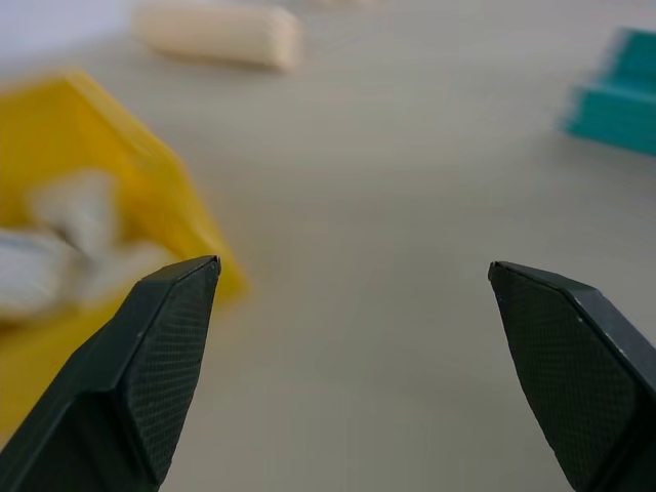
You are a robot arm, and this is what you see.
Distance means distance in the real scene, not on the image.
Work out how far the spot at pixel 66,240 is from the spot at pixel 591,440.
Answer: 24.3 centimeters.
Work out how far the spot at pixel 177,310 is from the spot at pixel 539,381.
Answer: 7.0 centimeters.
Work out how far the spot at pixel 47,272 is from the spot at pixel 161,362.
Answer: 18.4 centimeters.
Check: the spot at pixel 591,440 nearer than 9 centimeters to camera? Return a boolean.
Answer: True
